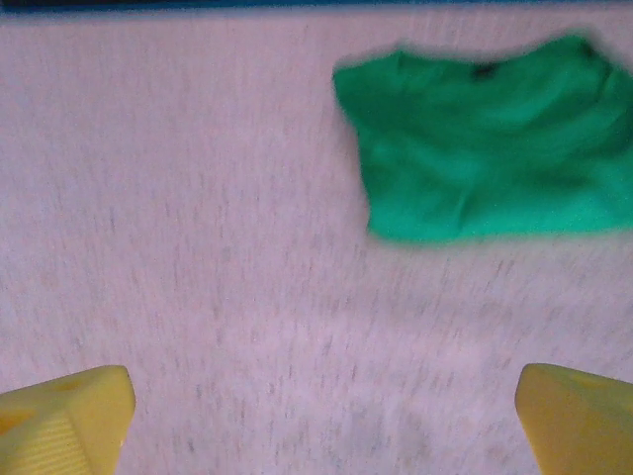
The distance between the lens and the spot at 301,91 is 36 centimeters.
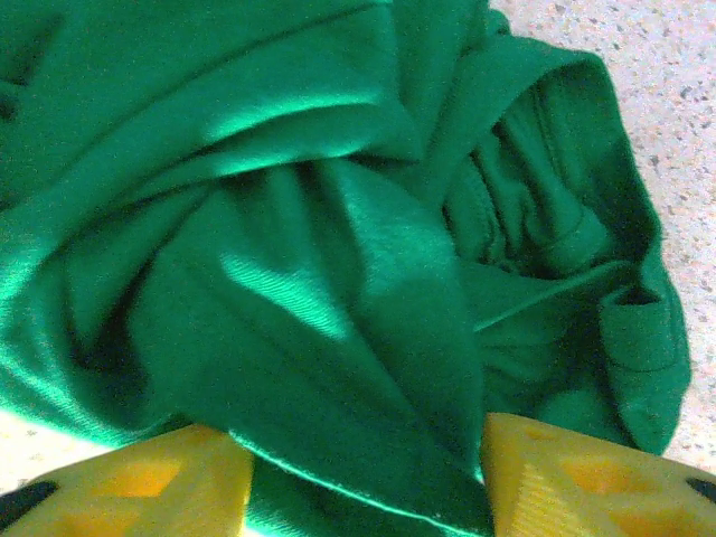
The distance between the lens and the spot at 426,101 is 11 centimeters.
